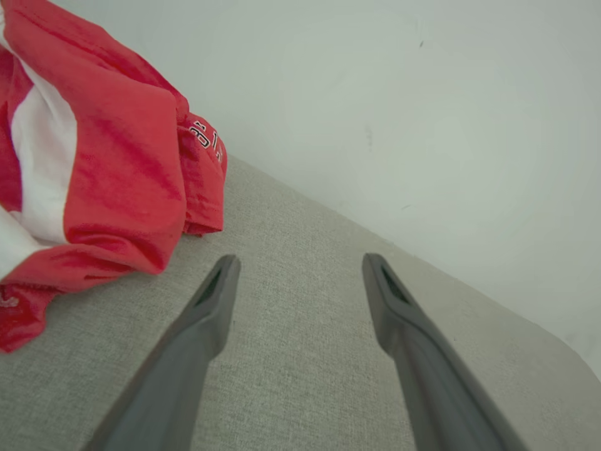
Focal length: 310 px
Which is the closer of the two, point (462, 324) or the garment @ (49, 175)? The garment @ (49, 175) is closest.
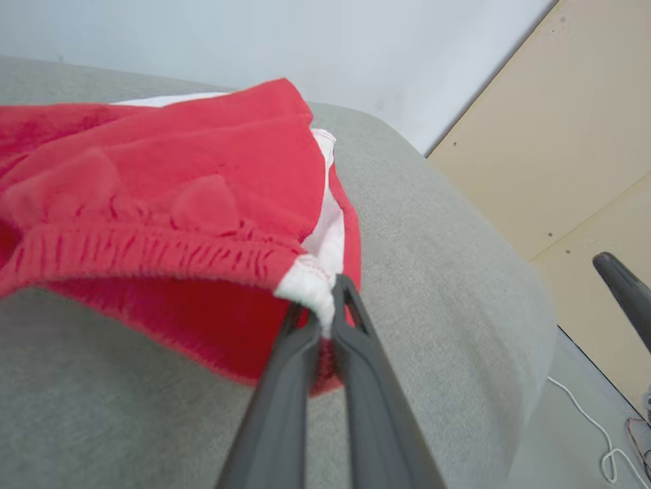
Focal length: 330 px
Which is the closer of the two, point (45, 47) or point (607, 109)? Point (45, 47) is closest.
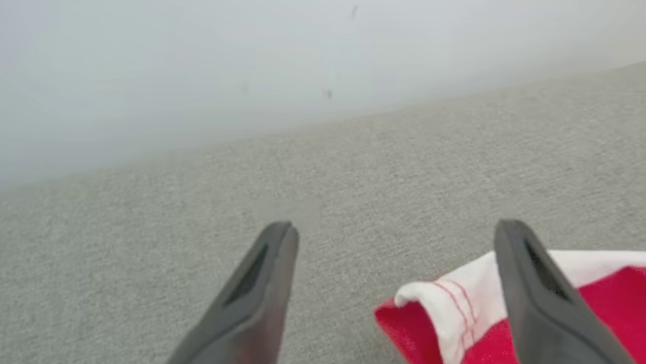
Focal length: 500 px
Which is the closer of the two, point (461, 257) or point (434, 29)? Point (461, 257) is closest.
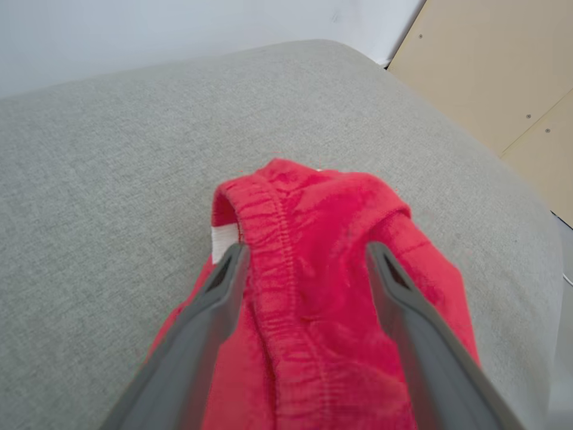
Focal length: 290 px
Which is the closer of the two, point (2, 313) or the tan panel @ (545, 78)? Point (2, 313) is closest.
